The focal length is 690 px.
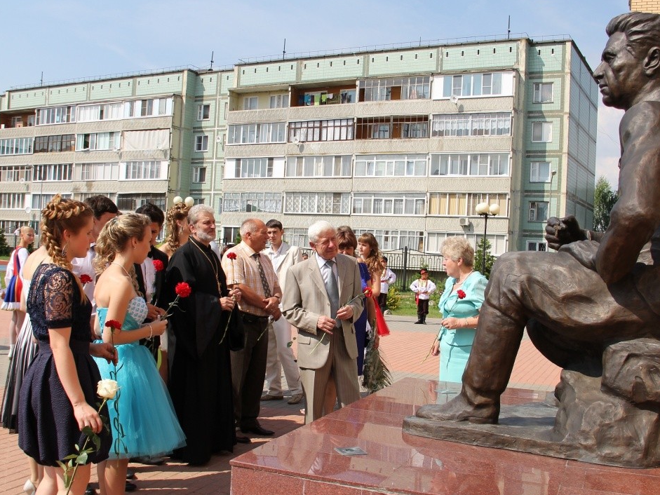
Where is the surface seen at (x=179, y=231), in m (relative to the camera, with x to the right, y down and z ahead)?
(-1.65, -0.17, 7.59)

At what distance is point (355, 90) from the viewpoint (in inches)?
1983

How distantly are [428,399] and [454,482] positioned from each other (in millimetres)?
1759

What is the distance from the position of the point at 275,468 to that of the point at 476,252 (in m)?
36.5

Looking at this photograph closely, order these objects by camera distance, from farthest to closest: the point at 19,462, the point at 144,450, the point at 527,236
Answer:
1. the point at 527,236
2. the point at 19,462
3. the point at 144,450

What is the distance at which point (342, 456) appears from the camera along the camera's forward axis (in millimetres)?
3361

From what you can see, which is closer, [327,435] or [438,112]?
[327,435]

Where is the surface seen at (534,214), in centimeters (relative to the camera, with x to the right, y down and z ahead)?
(1359, -217, 4588)

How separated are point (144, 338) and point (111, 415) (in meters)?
0.56

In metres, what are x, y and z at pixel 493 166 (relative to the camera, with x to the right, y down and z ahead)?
(10.48, -5.20, 44.17)

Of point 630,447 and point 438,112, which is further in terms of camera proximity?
point 438,112

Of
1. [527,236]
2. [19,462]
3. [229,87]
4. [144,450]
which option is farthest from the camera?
[229,87]

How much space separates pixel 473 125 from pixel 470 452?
43200mm

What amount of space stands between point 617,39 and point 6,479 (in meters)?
5.12

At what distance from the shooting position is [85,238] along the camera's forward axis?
3738mm

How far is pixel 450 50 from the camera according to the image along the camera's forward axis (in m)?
46.0

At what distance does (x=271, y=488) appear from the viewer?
3.17m

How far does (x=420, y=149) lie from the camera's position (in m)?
46.1

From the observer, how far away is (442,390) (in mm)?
5174

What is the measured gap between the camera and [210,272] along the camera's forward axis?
6.07 meters

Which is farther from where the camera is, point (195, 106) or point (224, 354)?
point (195, 106)

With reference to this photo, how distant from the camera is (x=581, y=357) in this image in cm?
370

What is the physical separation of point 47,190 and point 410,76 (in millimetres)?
38063
